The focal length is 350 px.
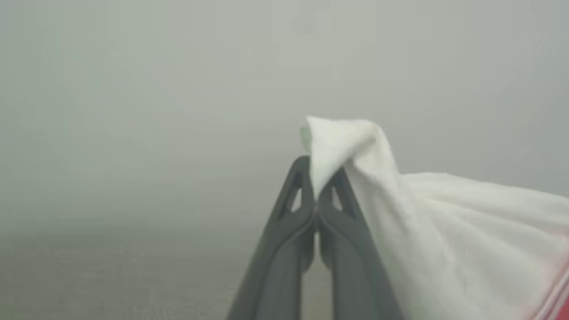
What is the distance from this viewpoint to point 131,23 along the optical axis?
433mm

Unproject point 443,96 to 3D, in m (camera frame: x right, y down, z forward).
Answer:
(0.225, -0.091, 0.469)

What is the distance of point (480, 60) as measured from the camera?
442 millimetres

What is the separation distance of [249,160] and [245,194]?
0.060m

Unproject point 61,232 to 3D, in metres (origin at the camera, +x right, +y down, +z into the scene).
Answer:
(-0.350, 0.114, 0.593)

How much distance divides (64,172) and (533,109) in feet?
2.296

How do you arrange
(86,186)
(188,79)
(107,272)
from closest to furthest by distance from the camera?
(107,272)
(188,79)
(86,186)

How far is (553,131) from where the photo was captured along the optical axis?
1.621 feet

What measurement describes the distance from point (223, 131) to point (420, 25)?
301 mm

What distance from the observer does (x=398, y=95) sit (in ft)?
1.537

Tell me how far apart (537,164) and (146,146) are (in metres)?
0.609

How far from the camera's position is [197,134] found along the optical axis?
506mm

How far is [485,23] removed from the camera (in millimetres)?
420

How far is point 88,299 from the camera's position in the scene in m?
0.364

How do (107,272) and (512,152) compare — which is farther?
(512,152)

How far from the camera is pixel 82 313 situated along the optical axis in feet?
1.144

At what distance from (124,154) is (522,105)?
587 millimetres

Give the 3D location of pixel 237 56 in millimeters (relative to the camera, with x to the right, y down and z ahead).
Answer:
(-60, -133, 449)

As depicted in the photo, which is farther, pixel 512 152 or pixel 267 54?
pixel 512 152

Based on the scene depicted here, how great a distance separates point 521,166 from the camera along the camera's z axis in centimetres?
52.4

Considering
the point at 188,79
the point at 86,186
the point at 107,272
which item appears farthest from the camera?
the point at 86,186

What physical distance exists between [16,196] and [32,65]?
0.217 metres

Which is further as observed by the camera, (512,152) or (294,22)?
(512,152)
